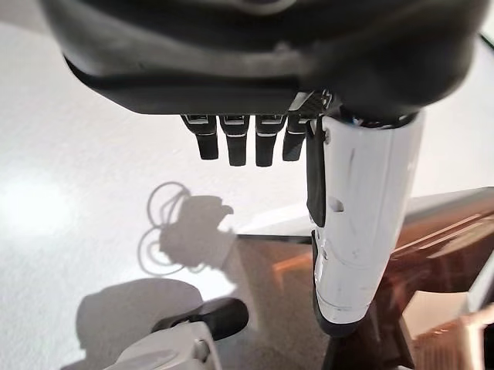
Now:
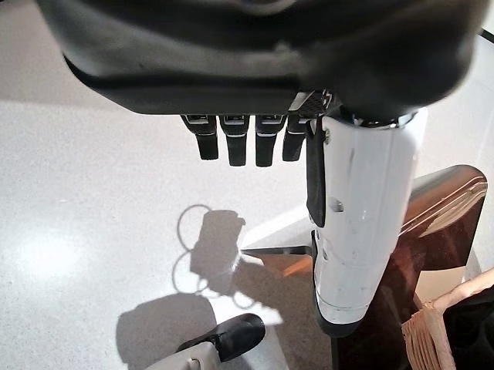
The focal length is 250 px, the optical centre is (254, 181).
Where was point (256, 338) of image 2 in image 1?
[238, 326]
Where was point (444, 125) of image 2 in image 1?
[461, 152]
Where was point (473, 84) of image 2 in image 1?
out of view
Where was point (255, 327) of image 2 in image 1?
[240, 314]
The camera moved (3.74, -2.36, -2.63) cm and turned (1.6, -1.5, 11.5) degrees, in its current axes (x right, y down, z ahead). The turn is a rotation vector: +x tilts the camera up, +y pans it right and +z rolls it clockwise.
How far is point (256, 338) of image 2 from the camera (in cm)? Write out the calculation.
Same point in image 1: (238, 326)
Lens distortion: small
Corrected for the turn = (238, 326) rotated by (-1.6, 1.5, -11.5) degrees = (275, 335)
Disparity in x = 275 - 256 = 19 px
Pixels from centre = 275 - 254 = 21 px
Depth = (focal length * move right - pixels from centre * move ahead) / disparity = (250 * 3.74 - 21 * (-2.63)) / 19 = (935 - (-55.23)) / 19 = 990.23 / 19 = 52.1 cm
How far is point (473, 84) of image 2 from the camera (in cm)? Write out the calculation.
Same point in image 1: out of view, so can't triangulate
Depth ≈ 98.8 cm
